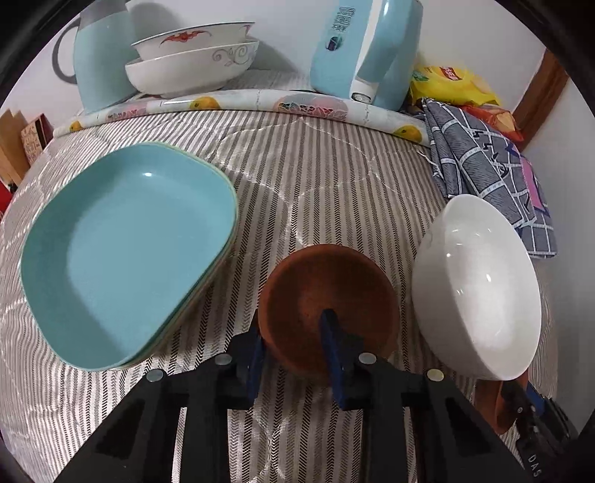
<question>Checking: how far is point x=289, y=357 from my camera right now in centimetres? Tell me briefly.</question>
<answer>Close to 9.5 cm.</answer>
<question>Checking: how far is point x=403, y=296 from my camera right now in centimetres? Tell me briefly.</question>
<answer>Close to 14.3 cm.</answer>
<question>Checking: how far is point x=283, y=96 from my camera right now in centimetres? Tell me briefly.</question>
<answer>Close to 20.3 cm.</answer>
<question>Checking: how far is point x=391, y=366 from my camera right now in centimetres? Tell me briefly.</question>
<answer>Close to 7.2 cm.</answer>
